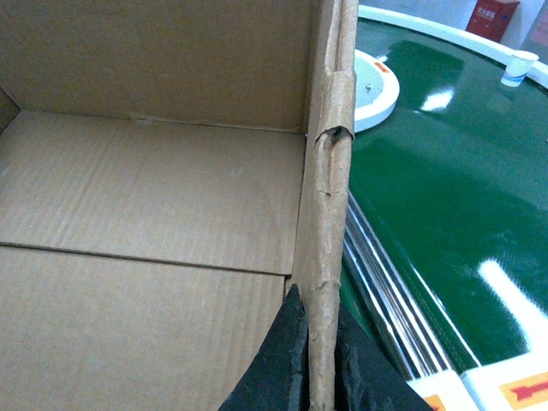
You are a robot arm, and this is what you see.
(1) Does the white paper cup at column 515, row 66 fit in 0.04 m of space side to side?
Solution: no
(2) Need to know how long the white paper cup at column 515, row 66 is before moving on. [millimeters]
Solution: 112 mm
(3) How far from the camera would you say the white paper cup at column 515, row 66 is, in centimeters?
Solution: 101.2 cm
